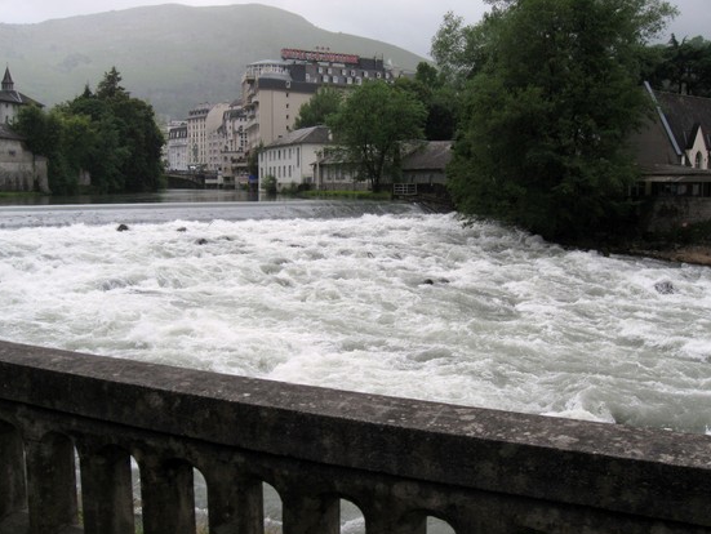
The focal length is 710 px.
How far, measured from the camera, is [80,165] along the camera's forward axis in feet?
251

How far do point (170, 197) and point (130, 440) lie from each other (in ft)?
196

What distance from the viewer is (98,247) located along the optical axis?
19765 millimetres

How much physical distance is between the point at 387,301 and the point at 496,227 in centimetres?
1977

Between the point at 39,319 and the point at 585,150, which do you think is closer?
the point at 39,319

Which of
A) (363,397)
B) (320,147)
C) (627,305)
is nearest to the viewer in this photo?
(363,397)

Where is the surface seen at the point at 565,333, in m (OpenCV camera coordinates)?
(4.14, 1.31, 13.93)

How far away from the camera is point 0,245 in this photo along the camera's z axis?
59.6 ft

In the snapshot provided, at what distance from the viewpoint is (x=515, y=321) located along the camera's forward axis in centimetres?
1476

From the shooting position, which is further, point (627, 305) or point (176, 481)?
point (627, 305)

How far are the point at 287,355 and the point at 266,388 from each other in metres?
8.00

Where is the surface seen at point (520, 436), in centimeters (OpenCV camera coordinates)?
(58, 59, 248)

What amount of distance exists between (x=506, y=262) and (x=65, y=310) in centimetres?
1562

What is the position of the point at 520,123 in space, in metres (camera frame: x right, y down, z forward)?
(7.44, -6.48, 31.83)

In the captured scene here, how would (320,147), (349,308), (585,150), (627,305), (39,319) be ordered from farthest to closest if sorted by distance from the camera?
1. (320,147)
2. (585,150)
3. (627,305)
4. (349,308)
5. (39,319)

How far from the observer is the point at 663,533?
233 cm

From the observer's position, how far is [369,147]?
200 feet

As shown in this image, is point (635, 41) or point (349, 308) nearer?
point (349, 308)

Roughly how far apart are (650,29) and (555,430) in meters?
50.6

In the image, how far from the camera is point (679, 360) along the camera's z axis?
12183mm

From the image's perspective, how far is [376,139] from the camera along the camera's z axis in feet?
192

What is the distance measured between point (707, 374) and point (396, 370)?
5.10m

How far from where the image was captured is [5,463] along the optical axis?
3.55 meters
